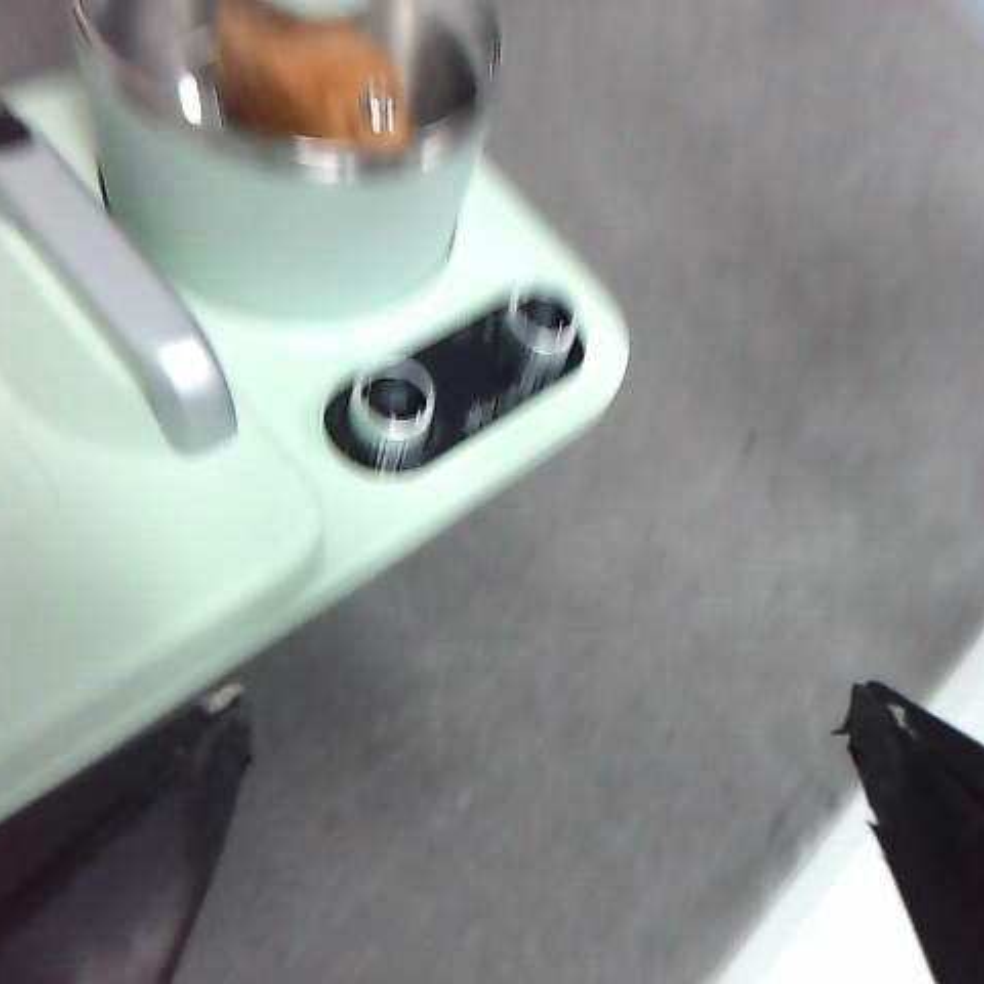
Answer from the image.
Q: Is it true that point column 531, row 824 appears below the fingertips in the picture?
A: yes
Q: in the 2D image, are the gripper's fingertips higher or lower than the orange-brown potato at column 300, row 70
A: lower
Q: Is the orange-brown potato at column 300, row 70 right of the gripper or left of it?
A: left
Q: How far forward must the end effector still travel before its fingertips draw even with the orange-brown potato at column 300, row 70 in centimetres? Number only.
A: 27.5
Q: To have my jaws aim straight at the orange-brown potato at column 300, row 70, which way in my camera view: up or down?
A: up
